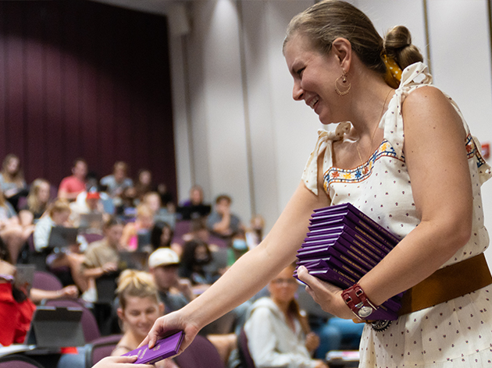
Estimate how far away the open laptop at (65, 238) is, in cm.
615.2
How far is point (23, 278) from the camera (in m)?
3.900
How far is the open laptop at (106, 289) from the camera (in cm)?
537.5
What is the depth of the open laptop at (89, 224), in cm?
781.2
